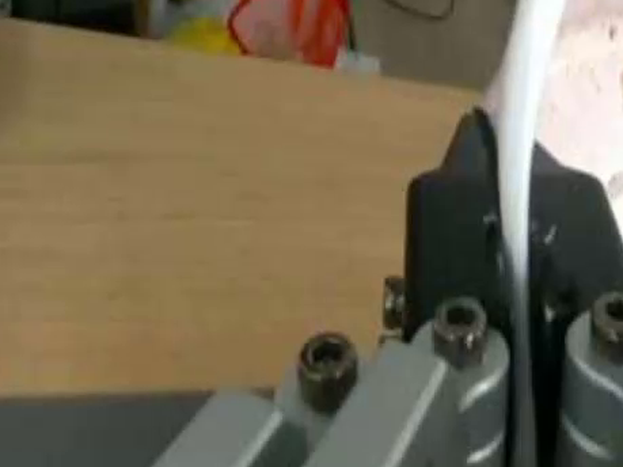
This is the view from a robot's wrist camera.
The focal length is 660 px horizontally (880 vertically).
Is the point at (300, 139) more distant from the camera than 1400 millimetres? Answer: no
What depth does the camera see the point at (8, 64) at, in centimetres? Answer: 57 centimetres
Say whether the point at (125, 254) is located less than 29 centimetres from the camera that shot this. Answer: no
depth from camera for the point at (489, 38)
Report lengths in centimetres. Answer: 224 centimetres
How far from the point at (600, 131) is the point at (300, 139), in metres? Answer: 0.43 metres
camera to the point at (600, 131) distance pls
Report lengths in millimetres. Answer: 186 millimetres
